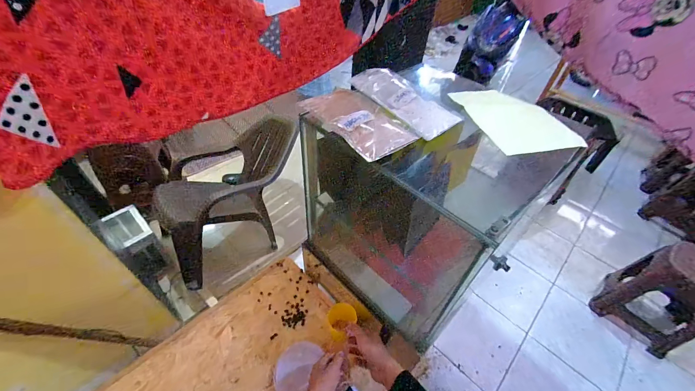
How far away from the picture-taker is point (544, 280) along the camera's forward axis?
1699 mm

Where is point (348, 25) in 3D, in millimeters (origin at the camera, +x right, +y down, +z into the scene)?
(5, -724, 1241)

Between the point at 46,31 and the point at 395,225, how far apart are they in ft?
2.68

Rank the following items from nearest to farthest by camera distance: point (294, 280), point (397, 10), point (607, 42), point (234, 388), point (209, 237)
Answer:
point (234, 388) < point (294, 280) < point (607, 42) < point (397, 10) < point (209, 237)

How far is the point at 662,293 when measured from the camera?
1.57 meters

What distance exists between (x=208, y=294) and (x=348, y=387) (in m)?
1.02

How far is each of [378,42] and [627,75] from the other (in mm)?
1029

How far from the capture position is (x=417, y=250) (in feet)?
2.28

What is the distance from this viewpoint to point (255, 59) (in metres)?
0.96

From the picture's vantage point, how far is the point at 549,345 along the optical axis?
1.48 metres

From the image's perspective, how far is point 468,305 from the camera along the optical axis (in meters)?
1.51

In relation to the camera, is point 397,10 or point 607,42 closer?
point 607,42

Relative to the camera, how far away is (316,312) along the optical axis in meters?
0.81

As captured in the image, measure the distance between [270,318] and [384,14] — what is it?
1381mm

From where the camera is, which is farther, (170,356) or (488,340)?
(488,340)

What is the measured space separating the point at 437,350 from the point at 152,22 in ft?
5.30

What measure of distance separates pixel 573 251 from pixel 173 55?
7.784 ft

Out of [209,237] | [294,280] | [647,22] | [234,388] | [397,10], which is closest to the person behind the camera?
[234,388]

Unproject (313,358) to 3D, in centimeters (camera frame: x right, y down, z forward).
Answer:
(-7.7, 37.3, 67.1)

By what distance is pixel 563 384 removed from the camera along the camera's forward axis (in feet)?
4.35

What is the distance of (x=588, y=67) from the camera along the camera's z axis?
3.979ft

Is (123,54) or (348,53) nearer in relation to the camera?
(123,54)

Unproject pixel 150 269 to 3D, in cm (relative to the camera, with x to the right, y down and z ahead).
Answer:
(-99.0, 37.4, 147.1)
